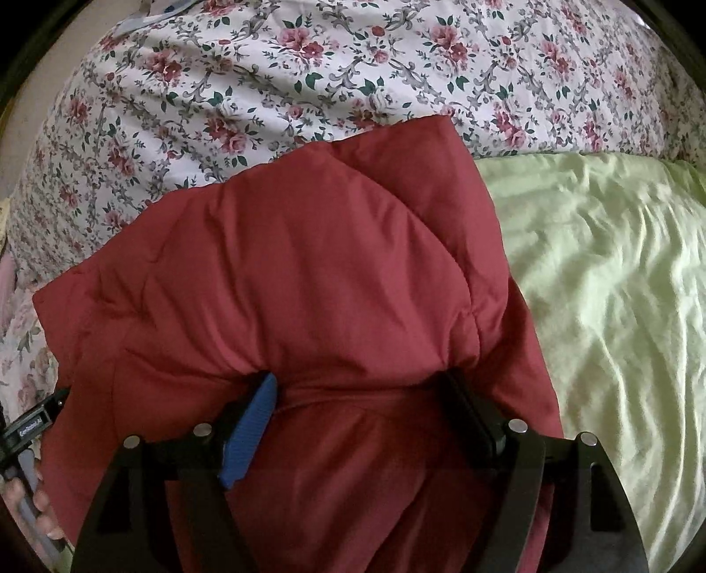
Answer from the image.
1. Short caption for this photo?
Gripper at a padded red item
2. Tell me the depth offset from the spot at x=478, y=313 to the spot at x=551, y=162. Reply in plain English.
The spot at x=551, y=162 is 11.1 centimetres farther back.
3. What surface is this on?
It is on what looks like a bed, with pale green and floral fabric.
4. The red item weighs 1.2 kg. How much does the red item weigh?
1.2 kg
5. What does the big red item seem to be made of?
It seems to be made of soft, padded fabric.
